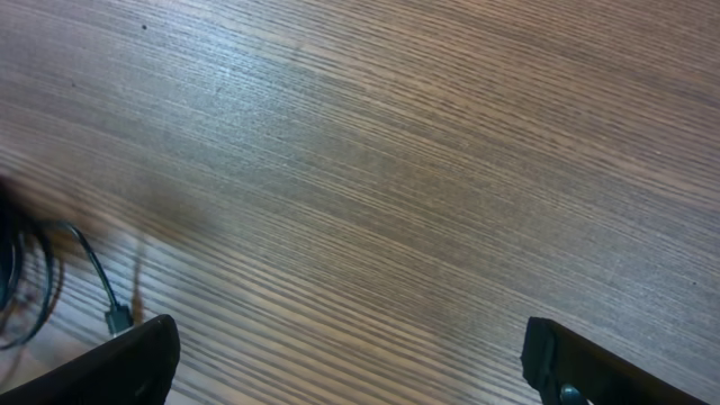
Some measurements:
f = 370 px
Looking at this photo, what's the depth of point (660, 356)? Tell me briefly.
Somewhere near 8.3 inches.
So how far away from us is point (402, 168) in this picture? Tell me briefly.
8.7 inches.
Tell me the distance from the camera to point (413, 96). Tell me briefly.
Estimated at 8.5 inches.
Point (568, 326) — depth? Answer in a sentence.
It's 8.5 inches away.
